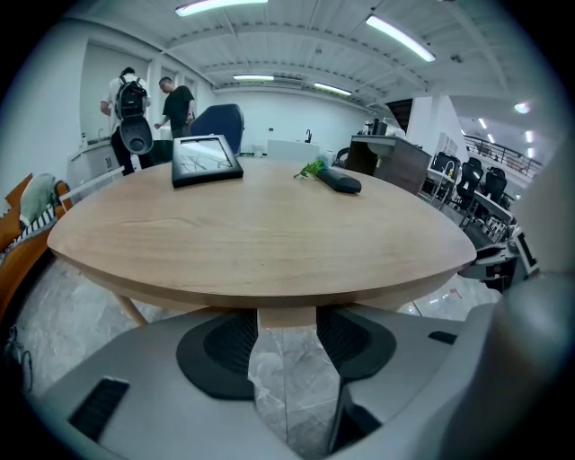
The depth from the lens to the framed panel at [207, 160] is 20 cm.
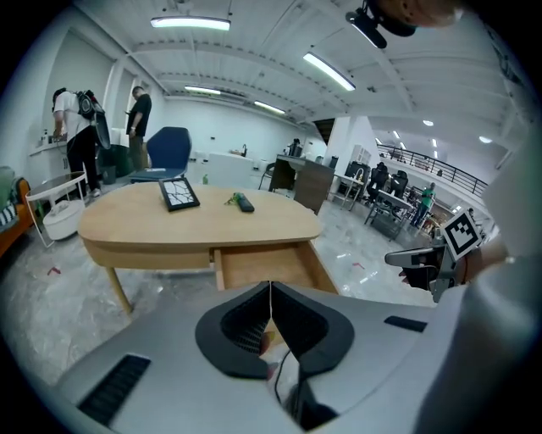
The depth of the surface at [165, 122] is 330 cm.
